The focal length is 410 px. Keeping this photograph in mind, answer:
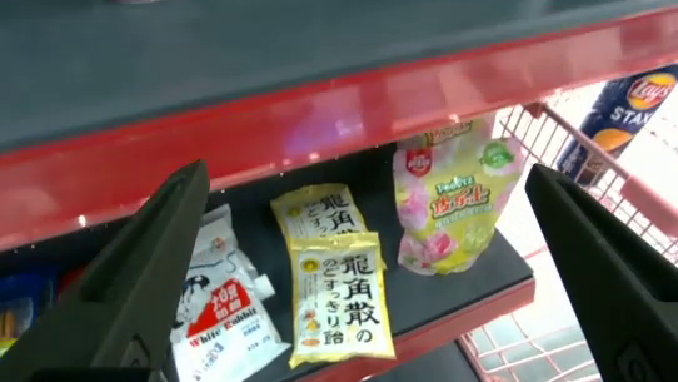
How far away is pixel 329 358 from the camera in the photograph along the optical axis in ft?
1.676

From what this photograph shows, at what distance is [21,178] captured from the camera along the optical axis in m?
0.180

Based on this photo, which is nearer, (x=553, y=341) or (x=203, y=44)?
(x=203, y=44)

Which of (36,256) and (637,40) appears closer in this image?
(637,40)

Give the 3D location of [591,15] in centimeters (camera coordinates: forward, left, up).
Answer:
(26.1, -16.1, 11.2)

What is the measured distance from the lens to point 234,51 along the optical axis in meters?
0.228

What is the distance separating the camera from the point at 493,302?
1.957ft

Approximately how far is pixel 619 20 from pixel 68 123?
1.081 feet

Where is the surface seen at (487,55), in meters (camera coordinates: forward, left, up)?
(0.240, -0.087, 0.079)

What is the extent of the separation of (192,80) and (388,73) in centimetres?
10.3

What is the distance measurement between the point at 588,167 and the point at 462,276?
241 millimetres

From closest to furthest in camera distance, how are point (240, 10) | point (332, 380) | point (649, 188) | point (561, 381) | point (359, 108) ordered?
point (359, 108) < point (240, 10) < point (649, 188) < point (332, 380) < point (561, 381)

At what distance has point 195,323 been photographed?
0.519 meters

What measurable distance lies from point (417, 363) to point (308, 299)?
0.481 meters

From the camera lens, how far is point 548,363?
985 mm

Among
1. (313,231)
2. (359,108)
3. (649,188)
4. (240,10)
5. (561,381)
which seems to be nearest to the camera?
(359,108)

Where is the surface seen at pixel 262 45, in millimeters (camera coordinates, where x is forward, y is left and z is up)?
(234, 44, 82)

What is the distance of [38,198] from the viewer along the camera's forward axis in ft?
0.604

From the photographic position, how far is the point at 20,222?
18.4cm

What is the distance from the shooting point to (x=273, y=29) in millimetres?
249

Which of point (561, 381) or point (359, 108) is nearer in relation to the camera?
point (359, 108)

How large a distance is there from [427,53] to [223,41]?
0.384ft

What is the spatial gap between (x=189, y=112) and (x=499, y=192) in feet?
1.490
